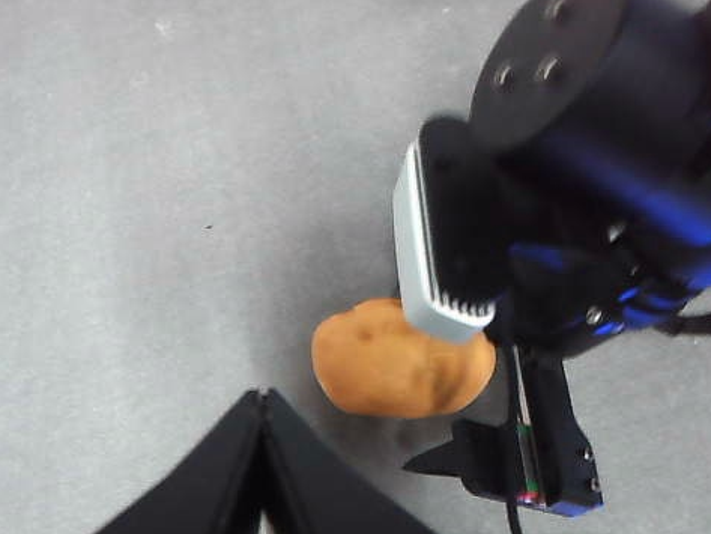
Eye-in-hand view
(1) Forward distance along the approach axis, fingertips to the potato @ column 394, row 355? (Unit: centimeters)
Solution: approx. 20.5 cm
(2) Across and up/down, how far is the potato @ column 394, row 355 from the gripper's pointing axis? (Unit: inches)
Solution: right: 2.6 in, down: 3.5 in
